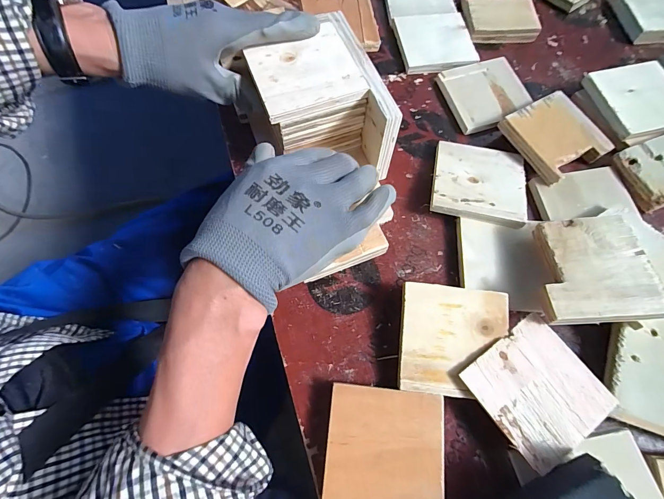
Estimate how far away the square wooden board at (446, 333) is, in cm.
27.8
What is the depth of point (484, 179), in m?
0.338
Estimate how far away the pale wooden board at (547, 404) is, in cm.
26.4
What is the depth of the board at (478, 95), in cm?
40.0
